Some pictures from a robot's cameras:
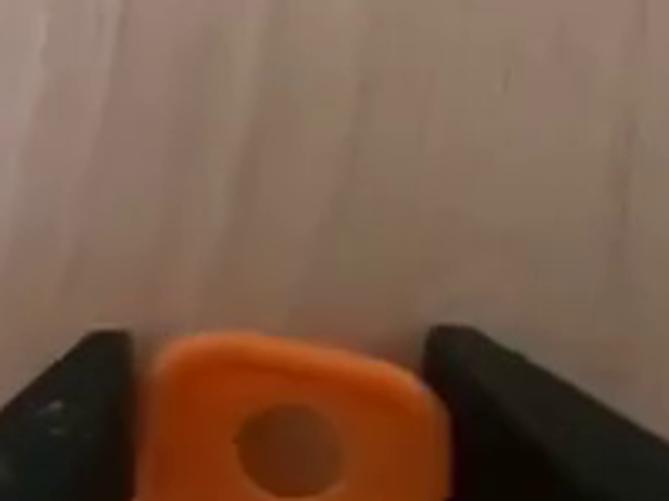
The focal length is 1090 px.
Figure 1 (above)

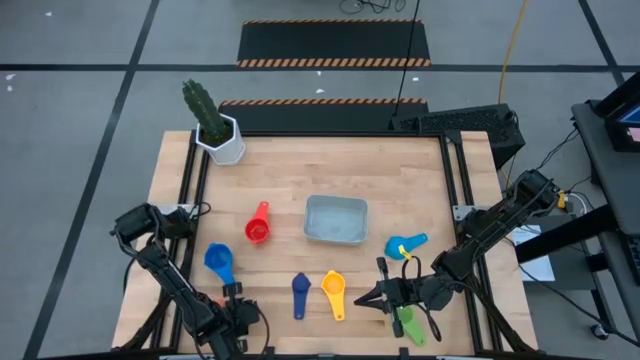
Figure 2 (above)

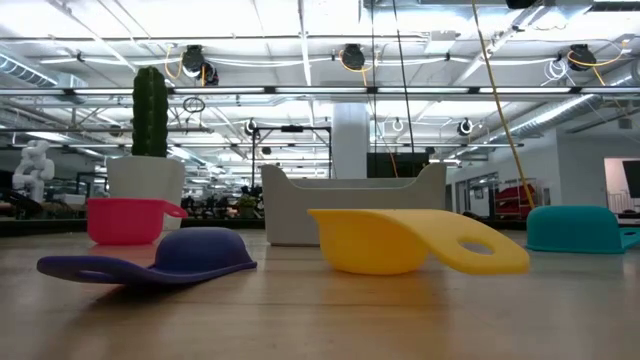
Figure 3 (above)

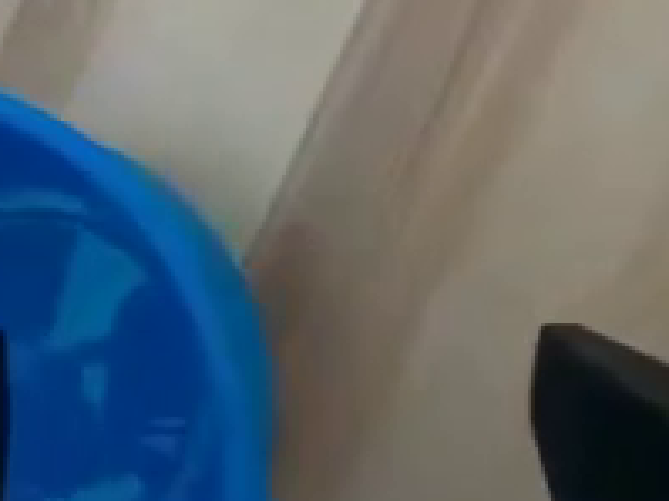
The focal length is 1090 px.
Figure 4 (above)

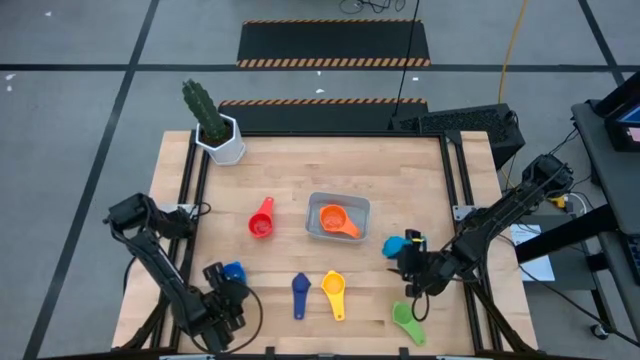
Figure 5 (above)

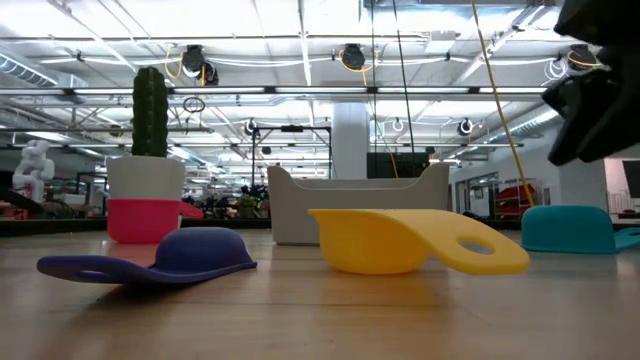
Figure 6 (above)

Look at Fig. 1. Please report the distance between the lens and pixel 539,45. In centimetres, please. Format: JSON {"estimate_cm": 10.2}
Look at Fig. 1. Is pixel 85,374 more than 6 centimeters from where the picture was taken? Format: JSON {"estimate": true}
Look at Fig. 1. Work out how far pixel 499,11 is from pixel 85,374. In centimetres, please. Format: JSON {"estimate_cm": 4.9}
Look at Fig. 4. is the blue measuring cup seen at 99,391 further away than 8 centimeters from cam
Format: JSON {"estimate": true}
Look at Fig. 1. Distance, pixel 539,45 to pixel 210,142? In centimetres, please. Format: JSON {"estimate_cm": 3.1}
